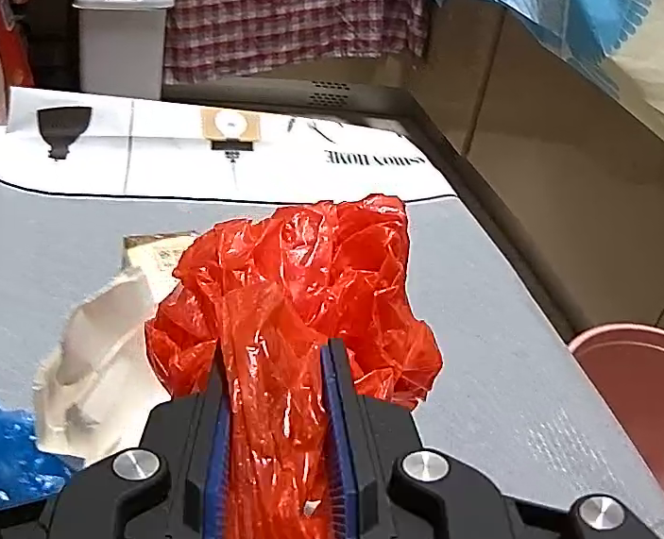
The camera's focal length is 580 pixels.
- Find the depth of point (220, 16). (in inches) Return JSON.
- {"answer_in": 48}
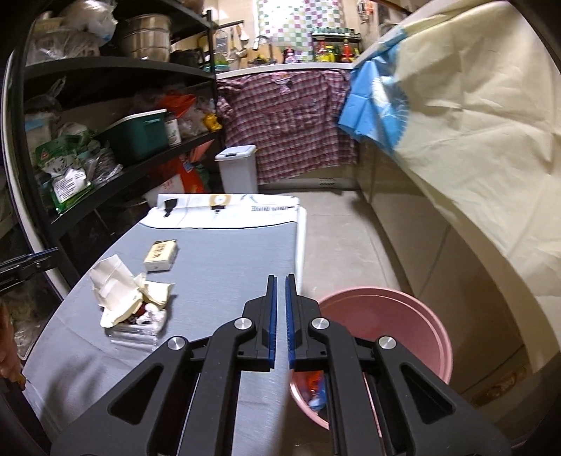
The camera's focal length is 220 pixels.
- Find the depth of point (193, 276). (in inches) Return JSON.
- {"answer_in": 14}
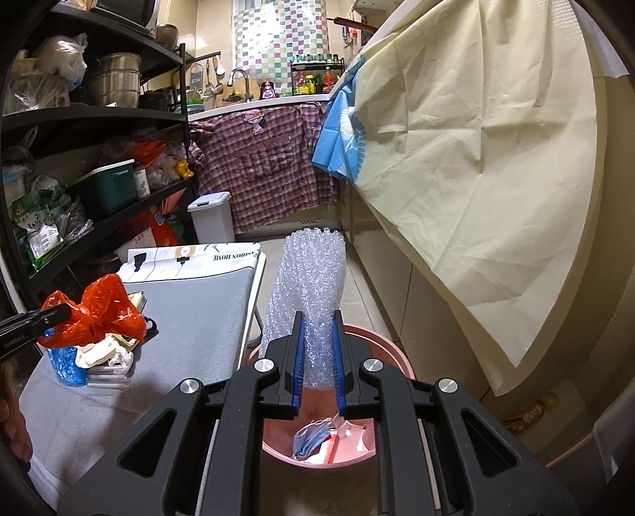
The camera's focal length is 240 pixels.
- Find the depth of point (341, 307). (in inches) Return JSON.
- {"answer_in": 35}
